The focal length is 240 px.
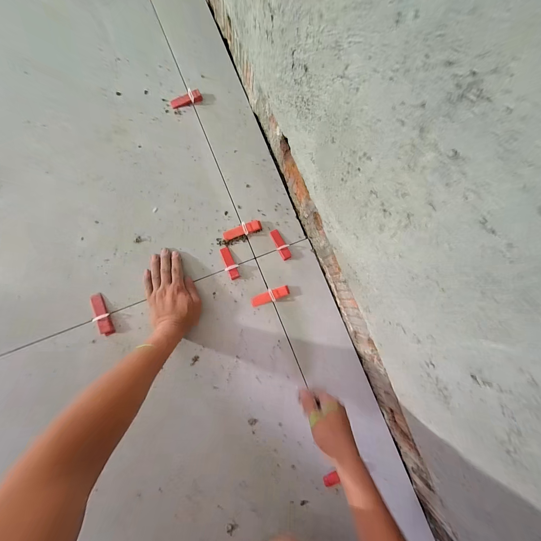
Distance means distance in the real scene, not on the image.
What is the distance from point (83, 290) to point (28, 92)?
0.437m

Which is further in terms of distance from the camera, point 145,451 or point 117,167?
point 117,167

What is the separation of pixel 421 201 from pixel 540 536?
0.344 meters

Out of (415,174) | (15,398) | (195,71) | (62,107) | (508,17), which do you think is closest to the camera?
(508,17)

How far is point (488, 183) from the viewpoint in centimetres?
15.9

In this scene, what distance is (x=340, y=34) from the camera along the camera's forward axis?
0.228m

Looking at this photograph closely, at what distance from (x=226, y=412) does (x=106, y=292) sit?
35.4 centimetres

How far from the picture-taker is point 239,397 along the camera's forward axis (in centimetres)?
49.6

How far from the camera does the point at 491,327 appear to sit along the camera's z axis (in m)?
0.195

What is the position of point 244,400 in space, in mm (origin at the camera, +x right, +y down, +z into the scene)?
(-55, 275, 496)

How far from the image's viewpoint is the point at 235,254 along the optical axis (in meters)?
0.529

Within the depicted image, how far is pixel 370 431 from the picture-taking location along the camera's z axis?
525 millimetres

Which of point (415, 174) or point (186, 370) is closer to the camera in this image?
point (415, 174)

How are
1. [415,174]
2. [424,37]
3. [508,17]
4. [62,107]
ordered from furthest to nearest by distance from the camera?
1. [62,107]
2. [415,174]
3. [424,37]
4. [508,17]

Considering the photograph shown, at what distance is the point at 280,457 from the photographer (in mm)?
483

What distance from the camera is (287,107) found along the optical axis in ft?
1.250

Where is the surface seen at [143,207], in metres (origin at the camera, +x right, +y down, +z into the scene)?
(-0.278, -0.138, 0.516)

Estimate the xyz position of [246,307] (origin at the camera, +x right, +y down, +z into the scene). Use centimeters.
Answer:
(-5.2, 8.1, 52.1)

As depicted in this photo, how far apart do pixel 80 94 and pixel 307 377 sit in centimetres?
79.8

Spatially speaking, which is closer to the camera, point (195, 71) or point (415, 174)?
point (415, 174)

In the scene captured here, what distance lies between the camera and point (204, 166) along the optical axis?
545mm

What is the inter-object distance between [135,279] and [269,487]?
0.509 meters

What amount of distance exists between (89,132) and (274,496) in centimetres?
86.0
